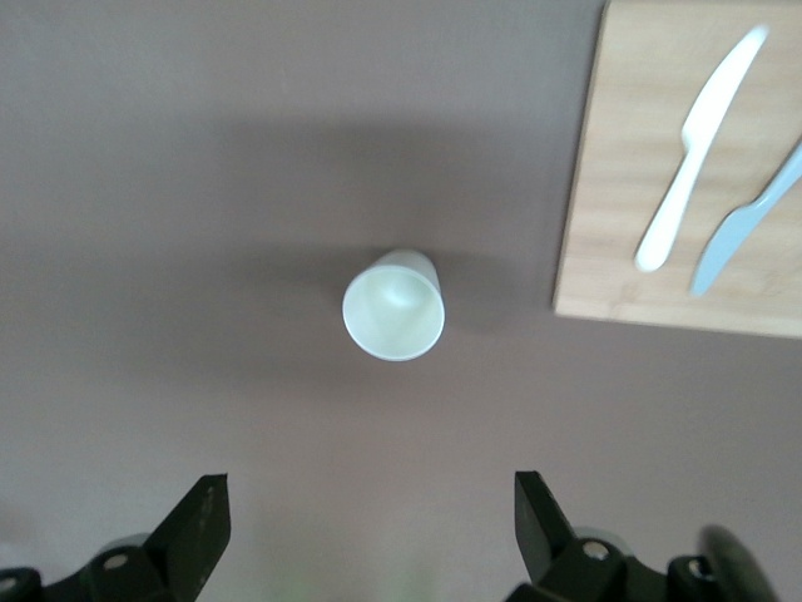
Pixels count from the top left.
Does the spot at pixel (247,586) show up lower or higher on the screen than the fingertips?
lower
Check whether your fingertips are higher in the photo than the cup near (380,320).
no
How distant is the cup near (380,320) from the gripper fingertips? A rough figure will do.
239 millimeters
